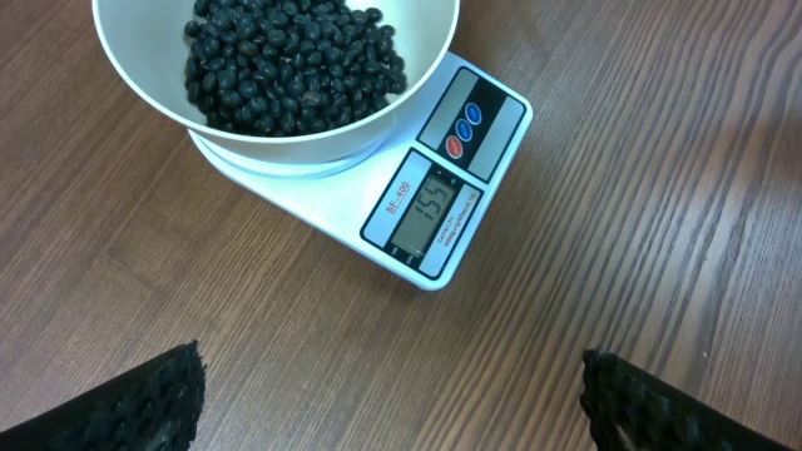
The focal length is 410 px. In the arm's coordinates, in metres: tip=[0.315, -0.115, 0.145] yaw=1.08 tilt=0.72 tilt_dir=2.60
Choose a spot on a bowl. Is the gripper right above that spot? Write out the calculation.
Bowl: pixel (145, 43)
Spot straight below the gripper: (388, 348)
Error right in the image ≈ -0.125 m
Error up in the image ≈ 0.146 m
Image right, in the arm's axes = (cos(yaw), sin(yaw)) = (cos(1.08), sin(1.08)) = (0.471, 0.882)
Image up, in the arm's axes = (-sin(yaw), cos(yaw)) = (-0.882, 0.471)
Move = error right × image right + error up × image up = -0.125 × (0.471, 0.882) + 0.146 × (-0.882, 0.471) = (-0.188, -0.041) m
Goal = tip + move = (0.315, -0.115) + (-0.188, -0.041) = (0.127, -0.156) m
Length of the move = √((-0.188)² + (-0.041)²) = 0.192 m
Lined up (within 0.02 m)? 0.192 ≥ 0.02, so no
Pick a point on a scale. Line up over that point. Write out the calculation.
Scale: pixel (396, 199)
Spot straight below the gripper: (388, 348)
Error right in the image ≈ 0.003 m
Error up in the image ≈ 0.089 m
Image right, in the arm's axes = (cos(yaw), sin(yaw)) = (cos(1.08), sin(1.08)) = (0.471, 0.882)
Image up, in the arm's axes = (-sin(yaw), cos(yaw)) = (-0.882, 0.471)
Move = error right × image right + error up × image up = 0.003 × (0.471, 0.882) + 0.089 × (-0.882, 0.471) = (-0.077, 0.045) m
Goal = tip + move = (0.315, -0.115) + (-0.077, 0.045) = (0.238, -0.070) m
Length of the move = √((-0.077)² + 0.045²) = 0.089 m
Lined up before moving (within 0.02 m)? 0.089 ≥ 0.02, so no
